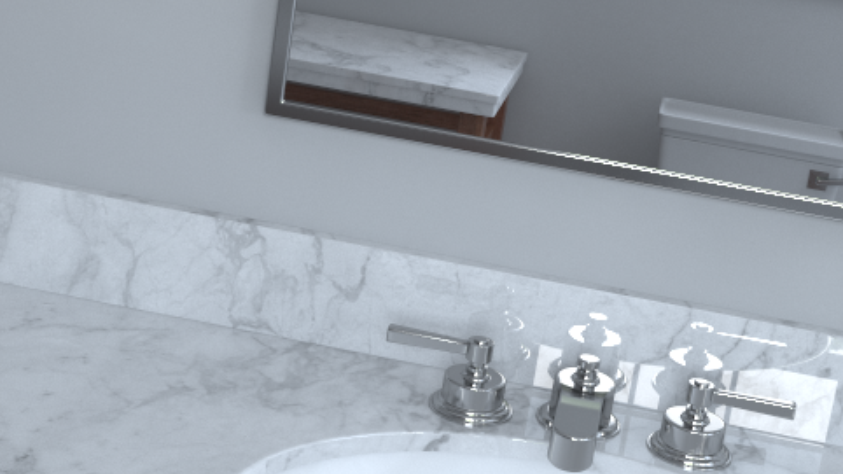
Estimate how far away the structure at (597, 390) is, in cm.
142.5
